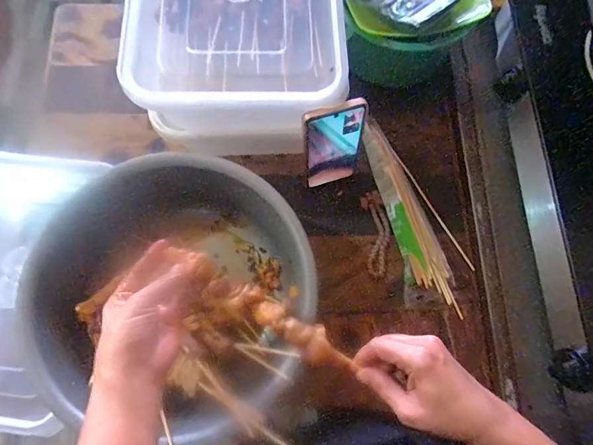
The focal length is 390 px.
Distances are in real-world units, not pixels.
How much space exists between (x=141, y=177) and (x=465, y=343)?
493mm

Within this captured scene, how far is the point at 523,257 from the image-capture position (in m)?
0.544

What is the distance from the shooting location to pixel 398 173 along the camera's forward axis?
565mm

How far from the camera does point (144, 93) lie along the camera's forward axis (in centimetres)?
43.7

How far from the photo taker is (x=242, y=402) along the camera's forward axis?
0.411 meters

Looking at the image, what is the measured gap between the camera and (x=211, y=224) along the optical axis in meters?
0.561

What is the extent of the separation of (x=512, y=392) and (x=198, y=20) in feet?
2.072

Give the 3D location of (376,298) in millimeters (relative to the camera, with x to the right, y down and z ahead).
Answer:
(114, 107, 552)

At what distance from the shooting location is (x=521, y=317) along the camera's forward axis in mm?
516

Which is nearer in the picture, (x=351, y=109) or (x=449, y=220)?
(x=351, y=109)

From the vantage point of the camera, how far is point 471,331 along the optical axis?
53.5 cm

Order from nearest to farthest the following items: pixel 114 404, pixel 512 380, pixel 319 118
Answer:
1. pixel 114 404
2. pixel 319 118
3. pixel 512 380

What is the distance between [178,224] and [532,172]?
49.9cm

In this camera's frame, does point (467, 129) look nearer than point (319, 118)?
No

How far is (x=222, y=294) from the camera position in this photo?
369mm

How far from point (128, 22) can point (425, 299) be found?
50.9 cm

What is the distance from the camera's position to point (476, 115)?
2.023 ft

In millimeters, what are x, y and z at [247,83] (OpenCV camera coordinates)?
(-65, -186, 527)

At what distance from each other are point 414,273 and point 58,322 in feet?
1.485

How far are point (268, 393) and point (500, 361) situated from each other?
31.9cm

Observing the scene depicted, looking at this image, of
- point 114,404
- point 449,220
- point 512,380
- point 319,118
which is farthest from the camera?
point 449,220

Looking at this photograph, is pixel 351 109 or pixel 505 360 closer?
pixel 351 109

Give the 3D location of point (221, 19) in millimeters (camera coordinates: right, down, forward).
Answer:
(-97, -263, 512)
